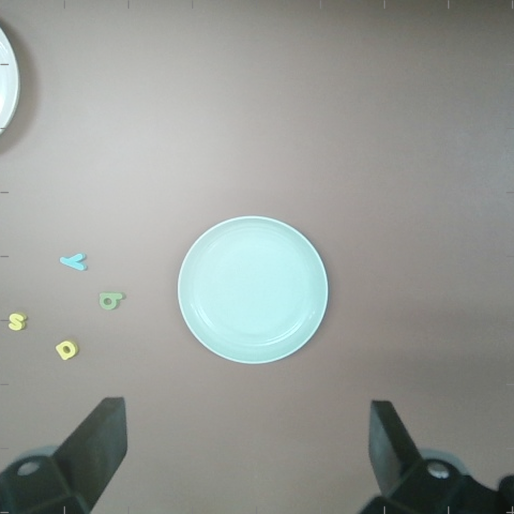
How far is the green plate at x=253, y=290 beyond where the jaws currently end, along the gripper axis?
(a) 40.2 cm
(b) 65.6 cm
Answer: (a) 40.2 cm
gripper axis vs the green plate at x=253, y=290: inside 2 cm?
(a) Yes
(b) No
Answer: (b) No
